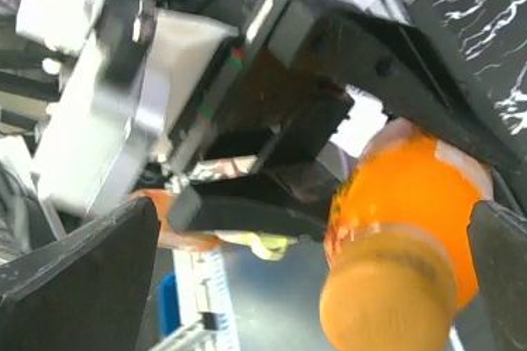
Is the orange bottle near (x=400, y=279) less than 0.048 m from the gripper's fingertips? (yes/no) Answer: yes
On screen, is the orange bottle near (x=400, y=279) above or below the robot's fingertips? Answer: below
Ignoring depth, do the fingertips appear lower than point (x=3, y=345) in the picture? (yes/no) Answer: no
